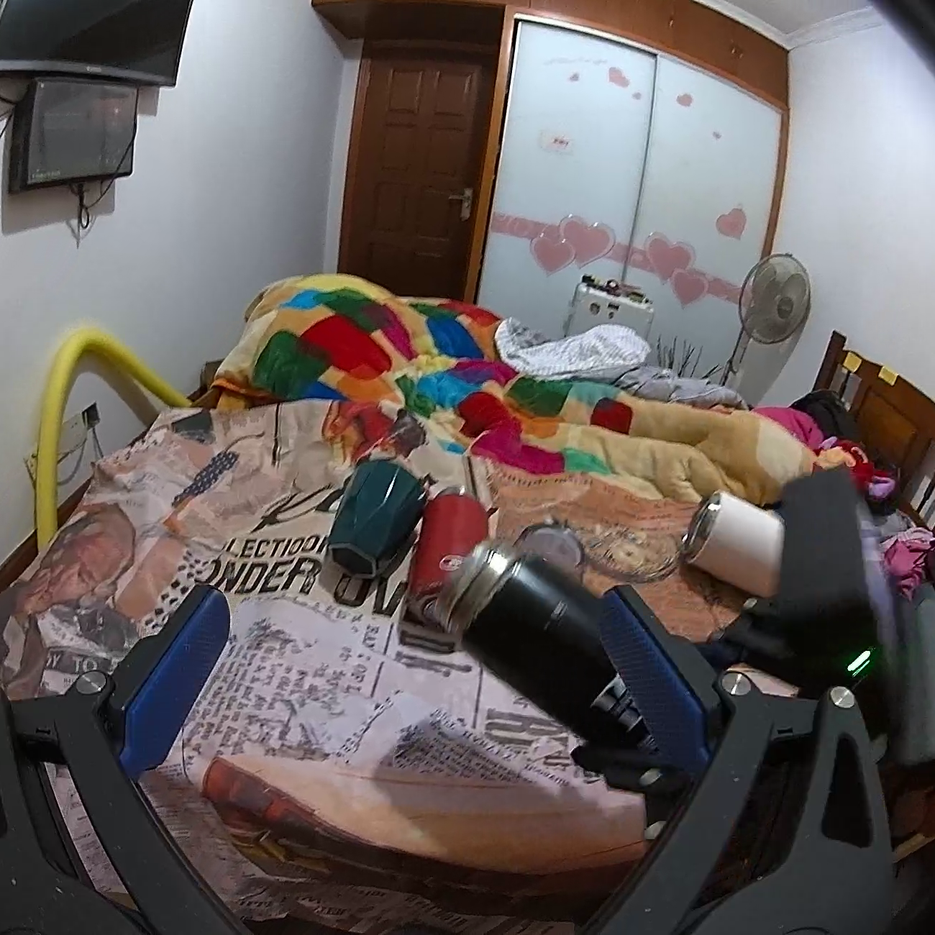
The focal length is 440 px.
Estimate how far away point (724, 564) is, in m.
0.36
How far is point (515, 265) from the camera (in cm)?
200.2
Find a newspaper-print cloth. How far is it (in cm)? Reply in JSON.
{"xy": [298, 648], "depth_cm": 30.9}
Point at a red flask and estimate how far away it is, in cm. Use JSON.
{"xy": [449, 533], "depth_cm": 35.1}
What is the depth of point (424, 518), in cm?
37.7
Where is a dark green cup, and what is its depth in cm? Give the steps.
Position in the image: (374, 522)
Endpoints: (350, 573), (400, 465)
Size in pixels = √((400 - 350)² + (573 - 465)²) = 119 px
Real size ≈ 10.2 cm
Depth = focal length · real size / size in pixels = 440 · 10.2 / 119 = 37.7 cm
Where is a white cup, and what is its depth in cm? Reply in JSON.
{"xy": [741, 536], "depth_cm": 34.5}
